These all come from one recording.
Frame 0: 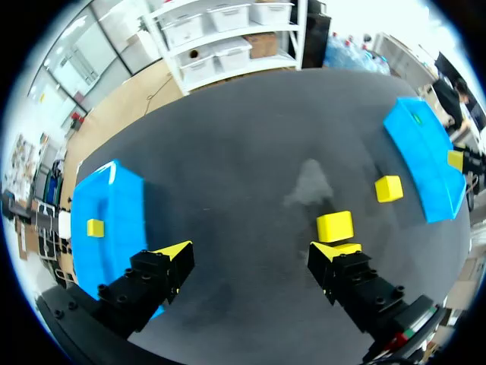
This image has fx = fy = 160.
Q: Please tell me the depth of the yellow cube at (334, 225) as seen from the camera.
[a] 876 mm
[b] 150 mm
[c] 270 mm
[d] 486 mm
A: [b] 150 mm
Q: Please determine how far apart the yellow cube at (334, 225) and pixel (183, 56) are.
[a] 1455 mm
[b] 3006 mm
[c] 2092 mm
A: [a] 1455 mm
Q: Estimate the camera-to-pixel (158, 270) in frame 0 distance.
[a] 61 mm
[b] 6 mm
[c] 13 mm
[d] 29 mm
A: [a] 61 mm
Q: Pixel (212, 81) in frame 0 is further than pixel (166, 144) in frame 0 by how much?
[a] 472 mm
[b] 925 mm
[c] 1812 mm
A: [b] 925 mm
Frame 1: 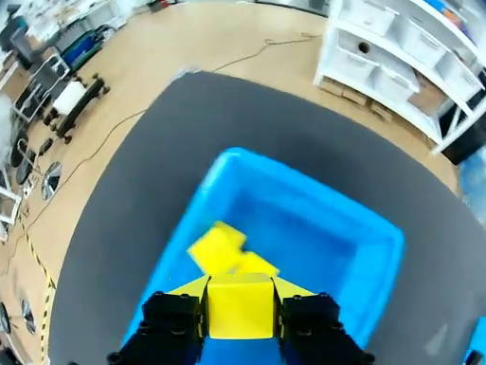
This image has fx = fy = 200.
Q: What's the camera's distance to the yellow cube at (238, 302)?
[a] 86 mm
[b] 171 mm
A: [a] 86 mm
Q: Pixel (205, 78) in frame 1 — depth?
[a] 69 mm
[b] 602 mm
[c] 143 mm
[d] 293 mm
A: [d] 293 mm
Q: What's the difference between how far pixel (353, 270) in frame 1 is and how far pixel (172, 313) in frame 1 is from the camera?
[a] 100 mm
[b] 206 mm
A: [a] 100 mm
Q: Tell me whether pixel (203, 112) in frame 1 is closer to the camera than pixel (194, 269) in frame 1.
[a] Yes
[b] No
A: [b] No
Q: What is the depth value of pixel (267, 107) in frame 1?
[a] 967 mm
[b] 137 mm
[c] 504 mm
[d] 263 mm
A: [d] 263 mm
